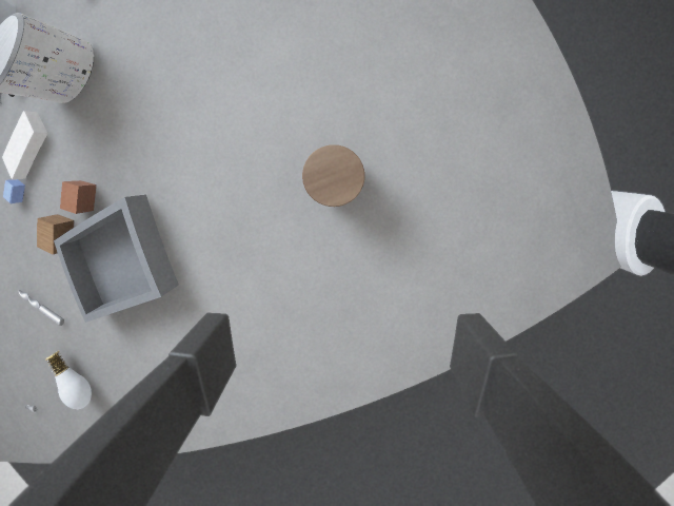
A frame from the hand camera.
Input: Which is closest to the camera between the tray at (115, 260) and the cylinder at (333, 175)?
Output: The cylinder.
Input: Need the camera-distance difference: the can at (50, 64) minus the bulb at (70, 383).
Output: Roughly -10.7 cm.
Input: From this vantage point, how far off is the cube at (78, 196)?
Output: Roughly 22.9 cm.
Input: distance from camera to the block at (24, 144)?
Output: Roughly 21.9 cm.
